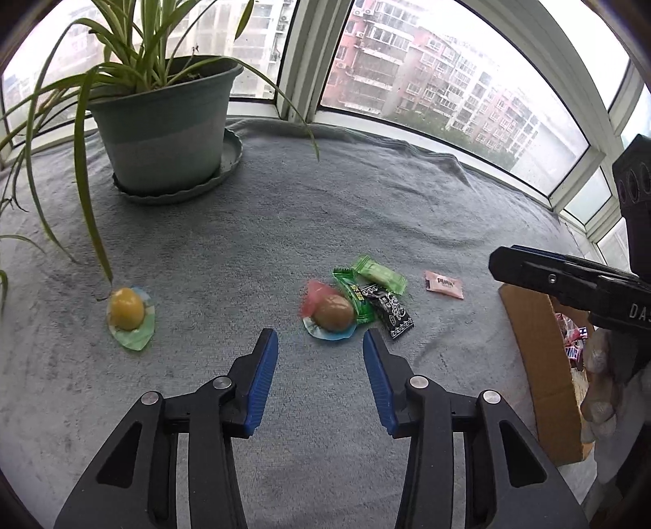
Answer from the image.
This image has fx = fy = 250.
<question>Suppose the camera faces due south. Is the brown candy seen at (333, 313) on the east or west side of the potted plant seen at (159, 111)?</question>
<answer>West</answer>
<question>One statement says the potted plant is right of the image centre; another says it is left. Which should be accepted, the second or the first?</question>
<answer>The second</answer>
